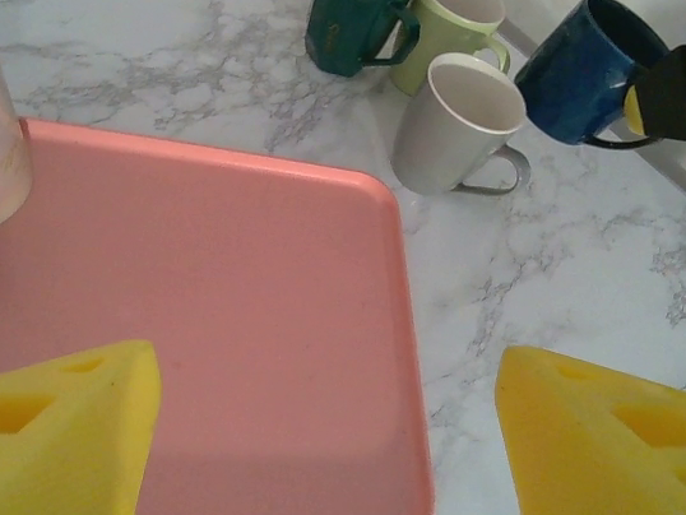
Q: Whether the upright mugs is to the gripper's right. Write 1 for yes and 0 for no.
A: 1
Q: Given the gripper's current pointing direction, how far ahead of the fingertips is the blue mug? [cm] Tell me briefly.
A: Estimated 30.7 centimetres.
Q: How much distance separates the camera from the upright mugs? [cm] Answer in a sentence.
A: It's about 34.7 centimetres away.
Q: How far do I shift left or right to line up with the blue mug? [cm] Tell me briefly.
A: Should be 17.8 centimetres right.
